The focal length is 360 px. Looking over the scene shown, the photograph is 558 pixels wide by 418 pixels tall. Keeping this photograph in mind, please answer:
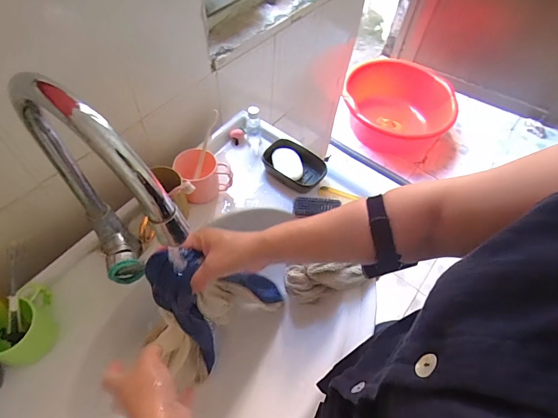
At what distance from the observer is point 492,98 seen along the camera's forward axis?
81.59 inches

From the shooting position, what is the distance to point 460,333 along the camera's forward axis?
0.201 m

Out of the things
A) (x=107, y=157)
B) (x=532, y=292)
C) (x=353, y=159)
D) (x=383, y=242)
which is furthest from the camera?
(x=353, y=159)

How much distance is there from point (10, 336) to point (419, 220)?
562 mm

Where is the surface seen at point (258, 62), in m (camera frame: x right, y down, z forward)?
(-0.099, -0.699, 1.693)

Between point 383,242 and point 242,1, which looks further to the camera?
point 242,1

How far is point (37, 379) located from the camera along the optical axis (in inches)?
21.38

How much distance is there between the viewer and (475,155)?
2049mm

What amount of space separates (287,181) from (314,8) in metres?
0.495

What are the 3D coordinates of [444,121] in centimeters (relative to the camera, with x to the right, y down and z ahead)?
(92.2, -49.2, 197.3)

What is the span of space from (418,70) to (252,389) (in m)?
1.837

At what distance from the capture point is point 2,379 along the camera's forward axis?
0.526 metres

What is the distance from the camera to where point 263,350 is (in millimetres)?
675

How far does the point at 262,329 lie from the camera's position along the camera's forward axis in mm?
694

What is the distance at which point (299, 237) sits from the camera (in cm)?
43.0

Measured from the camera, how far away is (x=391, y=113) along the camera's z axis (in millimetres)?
1983

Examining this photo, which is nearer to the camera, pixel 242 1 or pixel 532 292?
pixel 532 292

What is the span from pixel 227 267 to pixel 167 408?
0.156 m

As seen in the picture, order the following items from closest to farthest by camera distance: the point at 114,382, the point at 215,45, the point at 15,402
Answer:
the point at 114,382, the point at 15,402, the point at 215,45

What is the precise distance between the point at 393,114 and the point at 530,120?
82.5 centimetres

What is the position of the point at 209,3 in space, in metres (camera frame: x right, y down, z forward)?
(-0.142, -0.423, 0.734)
